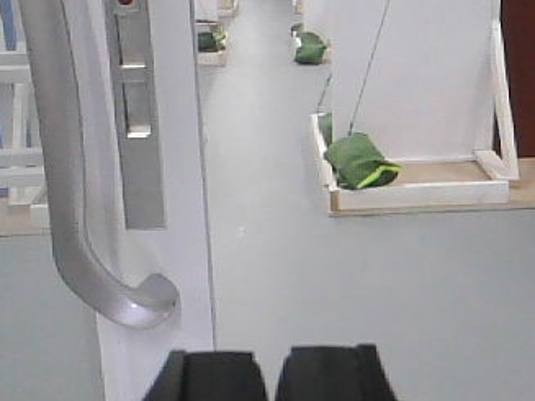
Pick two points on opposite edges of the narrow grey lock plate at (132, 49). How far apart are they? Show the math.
True size ≈ 2.6 cm
Endpoints: (108, 52), (150, 48)
Apparent size = √((150 − 108)² + (52 − 48)²) = 42 px
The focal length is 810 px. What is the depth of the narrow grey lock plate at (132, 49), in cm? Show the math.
Distance from the camera = focal length × true size ÷ apparent size = 810 × 2.6 ÷ 42 = 50.1 cm
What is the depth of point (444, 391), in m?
1.741
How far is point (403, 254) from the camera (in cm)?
242.5
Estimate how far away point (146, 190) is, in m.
0.519
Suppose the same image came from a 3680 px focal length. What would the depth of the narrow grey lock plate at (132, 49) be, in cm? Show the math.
Distance from the camera = focal length × true size ÷ apparent size = 3680 × 2.6 ÷ 42 = 227.8 cm
